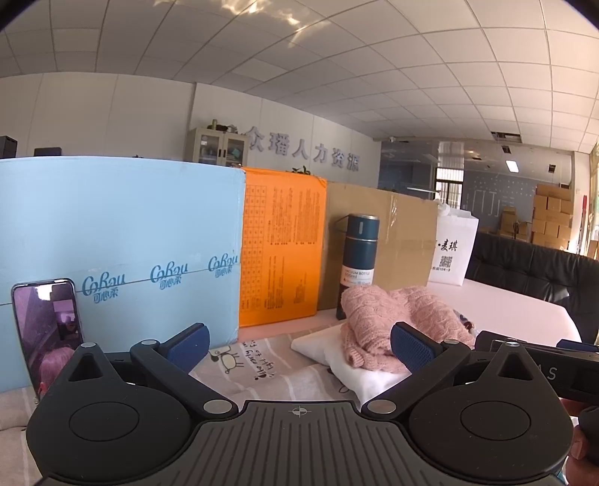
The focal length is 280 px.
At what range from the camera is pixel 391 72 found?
105.30 inches

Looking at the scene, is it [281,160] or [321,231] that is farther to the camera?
[281,160]

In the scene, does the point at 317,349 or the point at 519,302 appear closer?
the point at 317,349

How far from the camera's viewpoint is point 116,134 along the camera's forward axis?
287.4 cm

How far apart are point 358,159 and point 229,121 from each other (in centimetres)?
308.0

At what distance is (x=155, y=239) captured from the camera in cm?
29.2

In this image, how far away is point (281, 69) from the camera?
2979mm

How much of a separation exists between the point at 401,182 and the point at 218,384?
22.199 ft

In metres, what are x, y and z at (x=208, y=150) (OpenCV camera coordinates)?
(-1.241, -1.439, 3.437)

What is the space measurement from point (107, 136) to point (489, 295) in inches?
163.96

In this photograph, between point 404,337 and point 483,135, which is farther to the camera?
point 483,135

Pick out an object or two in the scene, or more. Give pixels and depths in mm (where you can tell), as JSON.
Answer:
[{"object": "phone", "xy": [47, 329]}, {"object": "printed light garment", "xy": [258, 370], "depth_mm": 370}, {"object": "sweater", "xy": [377, 316], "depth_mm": 341}, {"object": "white garment", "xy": [348, 370], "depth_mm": 309}, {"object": "orange box", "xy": [281, 247], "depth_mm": 508}, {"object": "light blue box", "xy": [112, 239], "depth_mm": 249}]

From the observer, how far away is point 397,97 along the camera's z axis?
3.419m

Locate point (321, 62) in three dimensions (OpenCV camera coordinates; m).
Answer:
(0.242, -2.286, 2.710)

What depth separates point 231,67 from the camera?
2913mm

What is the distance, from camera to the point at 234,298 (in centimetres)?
41.2

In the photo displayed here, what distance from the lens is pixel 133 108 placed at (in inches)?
114.70

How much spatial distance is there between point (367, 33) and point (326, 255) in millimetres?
2566
